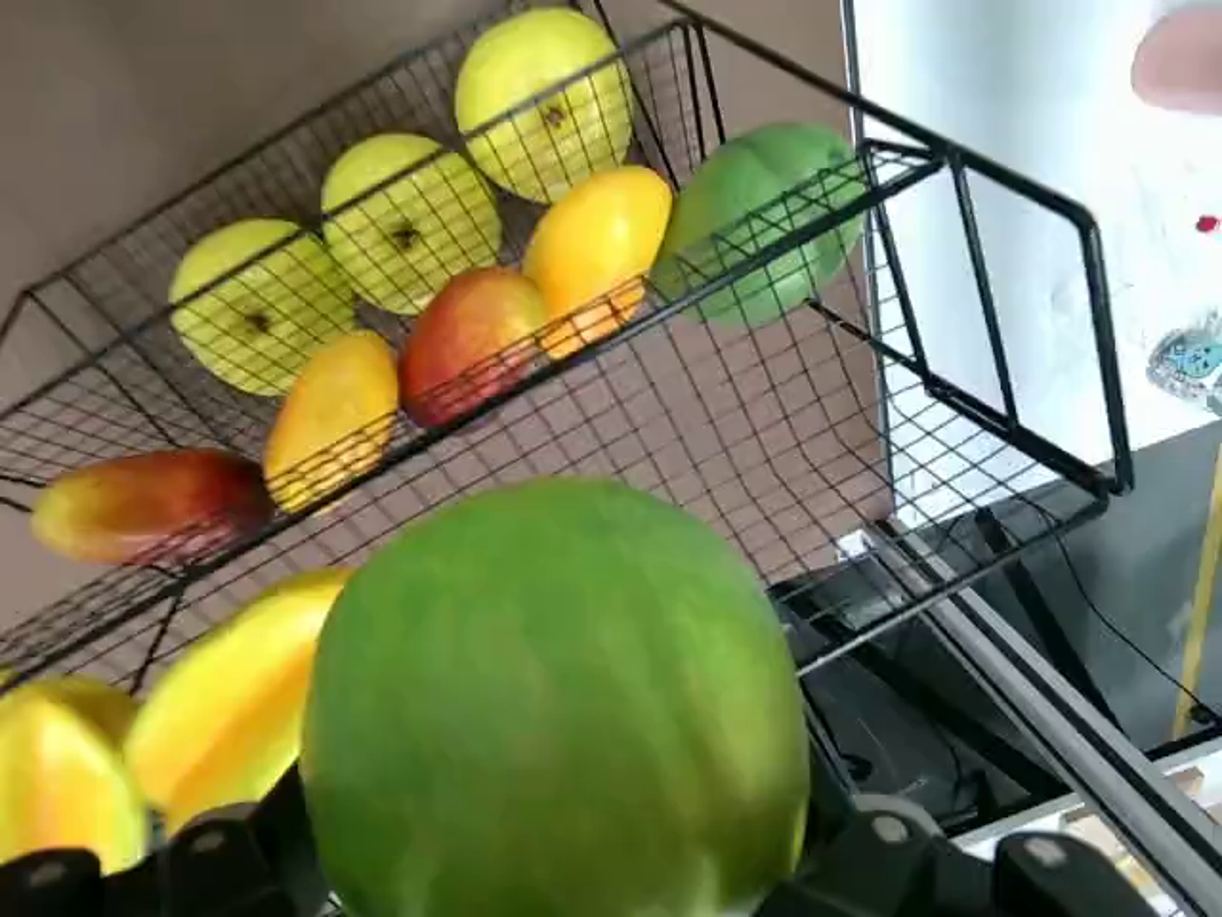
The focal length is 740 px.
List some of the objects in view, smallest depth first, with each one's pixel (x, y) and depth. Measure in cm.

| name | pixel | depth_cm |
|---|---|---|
| yellow mango | [220, 726] | 22.5 |
| yellow mango | [589, 255] | 35.8 |
| red mango | [470, 342] | 35.9 |
| red mango | [157, 505] | 36.6 |
| yellow mango | [335, 423] | 37.0 |
| green apple | [583, 128] | 43.5 |
| green apple | [405, 214] | 43.9 |
| green apple | [254, 298] | 44.8 |
| black wire basket | [779, 388] | 64.5 |

